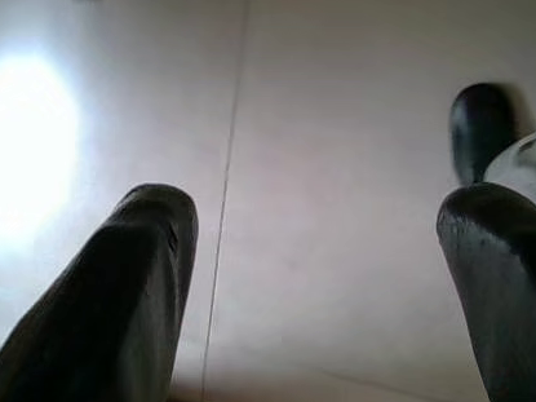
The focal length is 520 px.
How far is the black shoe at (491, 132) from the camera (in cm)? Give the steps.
Real size ≈ 7.7 cm
Opposite edges: (452, 137), (516, 130)
Size in pixels = √((516 - 452)² + (137 - 130)²) = 64 px
Depth = focal length · real size / size in pixels = 520 · 7.7 / 64 = 62.6 cm
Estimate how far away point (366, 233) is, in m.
0.670
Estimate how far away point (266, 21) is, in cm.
66.5
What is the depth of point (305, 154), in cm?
68.0
